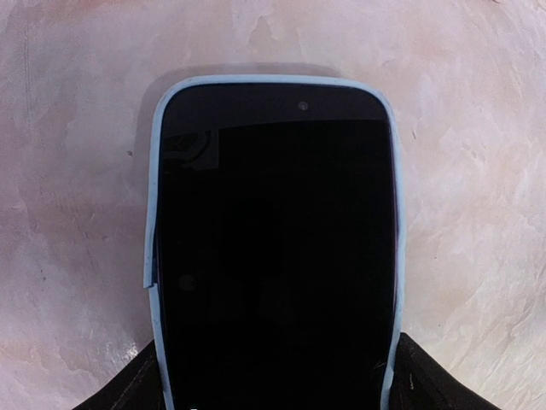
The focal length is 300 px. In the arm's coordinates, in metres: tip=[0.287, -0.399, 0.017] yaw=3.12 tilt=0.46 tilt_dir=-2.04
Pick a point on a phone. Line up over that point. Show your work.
Phone: at (274, 260)
Spot straight below the gripper: (277, 354)
Offset right in the picture ≈ -0.002 m
Offset up in the picture ≈ 0.036 m
Picture right, in the arm's axes = (cos(yaw), sin(yaw)) = (cos(3.12), sin(3.12)) = (-1.000, 0.022)
Picture up, in the arm's axes = (-sin(yaw), cos(yaw)) = (-0.022, -1.000)
Move = offset right × picture right + offset up × picture up = -0.002 × (-1.000, 0.022) + 0.036 × (-0.022, -1.000) = (0.001, -0.036) m
Goal = tip + move = (0.287, -0.399) + (0.001, -0.036) = (0.288, -0.435) m
Length of the move = √(0.001² + (-0.036)²) = 0.036 m
Lined up before the move (within 0.02 m)? 0.036 ≥ 0.02, so no
